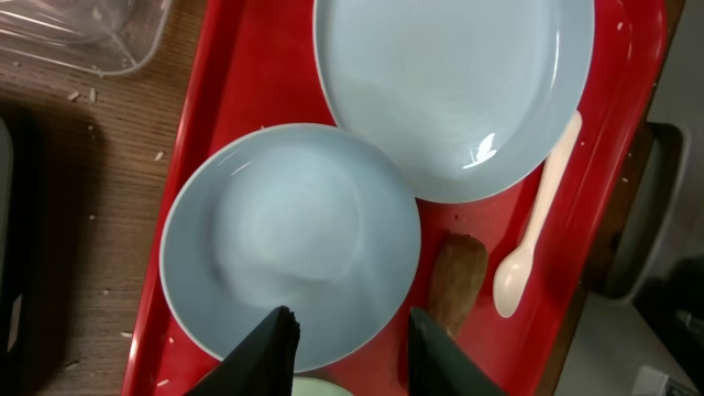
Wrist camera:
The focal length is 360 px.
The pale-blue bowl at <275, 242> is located 11.6cm from the end effector's fingertips.
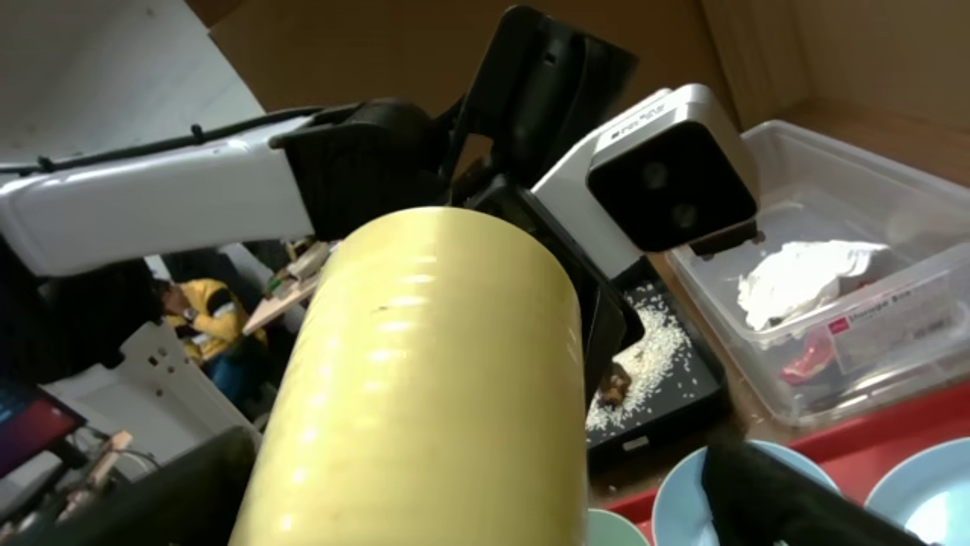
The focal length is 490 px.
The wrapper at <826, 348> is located 37.8cm from the end effector's fingertips.
